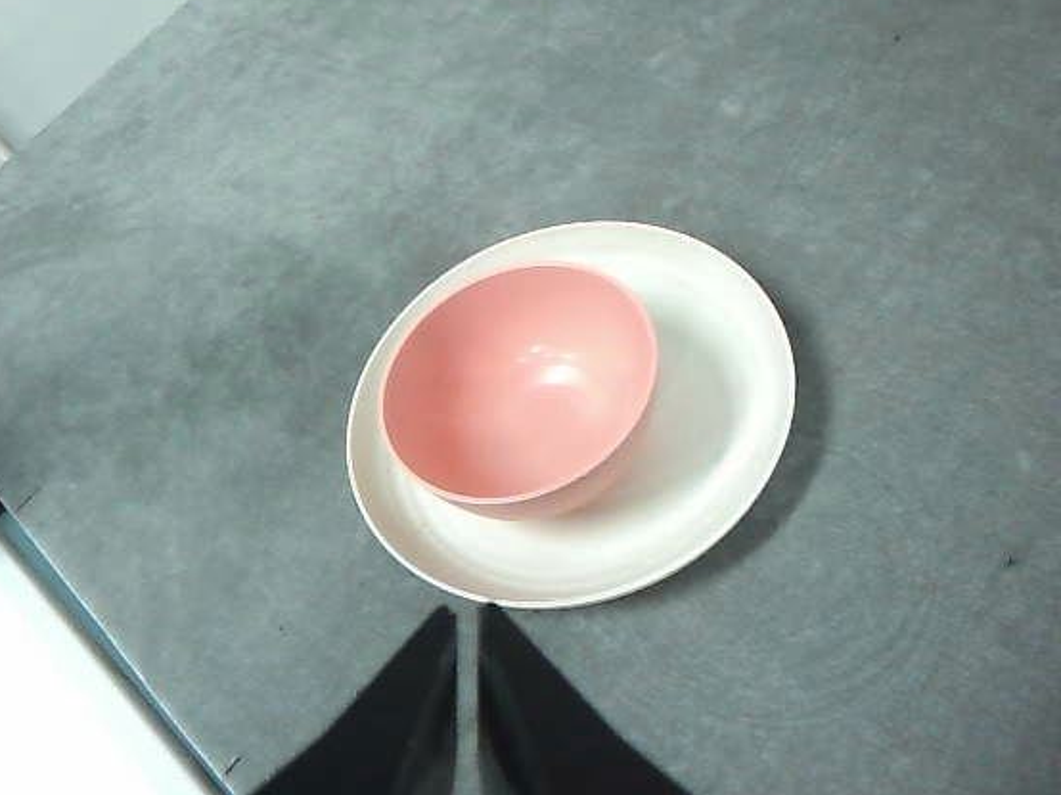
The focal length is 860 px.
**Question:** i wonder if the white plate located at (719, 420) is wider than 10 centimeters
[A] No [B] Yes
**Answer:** [B] Yes

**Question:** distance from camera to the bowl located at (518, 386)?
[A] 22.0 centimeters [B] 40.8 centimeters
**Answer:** [B] 40.8 centimeters

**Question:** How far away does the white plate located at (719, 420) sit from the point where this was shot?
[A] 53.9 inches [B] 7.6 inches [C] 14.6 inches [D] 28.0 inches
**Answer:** [C] 14.6 inches

